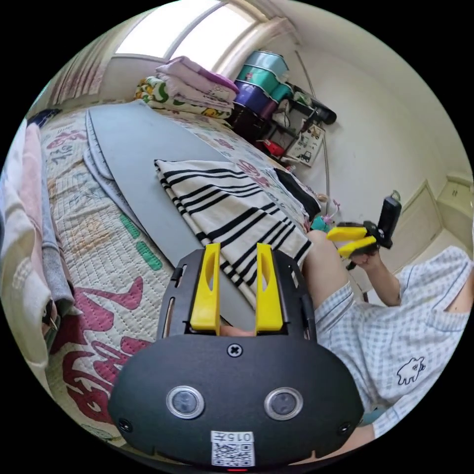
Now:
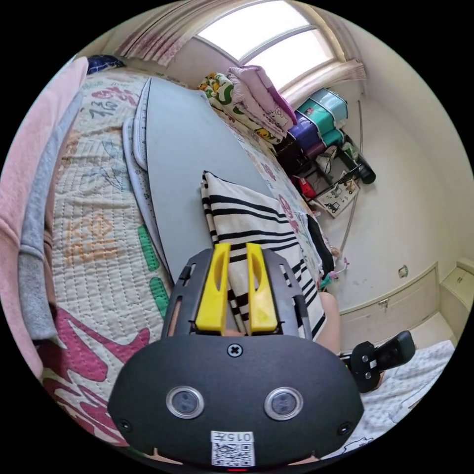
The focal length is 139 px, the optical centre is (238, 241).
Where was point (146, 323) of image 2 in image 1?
[138, 273]
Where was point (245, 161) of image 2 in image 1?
[195, 142]
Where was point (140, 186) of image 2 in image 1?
[113, 191]
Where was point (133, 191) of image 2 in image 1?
[108, 196]
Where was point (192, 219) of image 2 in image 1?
[156, 196]
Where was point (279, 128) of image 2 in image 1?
[224, 102]
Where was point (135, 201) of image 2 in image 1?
[112, 201]
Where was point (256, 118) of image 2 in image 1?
[198, 102]
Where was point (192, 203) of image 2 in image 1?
[153, 186]
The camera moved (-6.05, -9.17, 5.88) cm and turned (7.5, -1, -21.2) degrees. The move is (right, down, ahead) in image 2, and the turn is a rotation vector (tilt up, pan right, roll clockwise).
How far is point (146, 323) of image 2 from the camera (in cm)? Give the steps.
In image 1: (138, 273)
Lens distortion: too large to triangulate
Depth ~ 13.9 cm
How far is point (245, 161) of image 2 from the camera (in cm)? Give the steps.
In image 1: (195, 142)
Lens distortion: too large to triangulate
Depth ~ 63.9 cm
